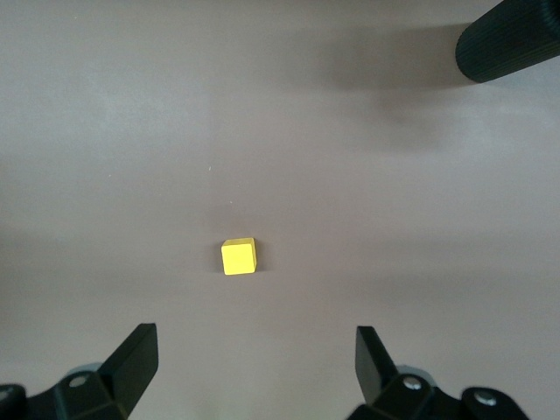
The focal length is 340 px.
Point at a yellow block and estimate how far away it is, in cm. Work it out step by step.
Pixel: (238, 251)
Edge pixels: (237, 239), (240, 273)
Span in pixels = √((240 − 237)² + (273 − 239)²) = 34 px
True span ≈ 5.6 cm
Distance from the camera = focal length × true span / span in pixels = 340 × 5.6 / 34 = 56.0 cm
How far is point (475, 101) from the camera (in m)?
0.552
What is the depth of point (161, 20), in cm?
53.7
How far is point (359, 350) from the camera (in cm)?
14.6
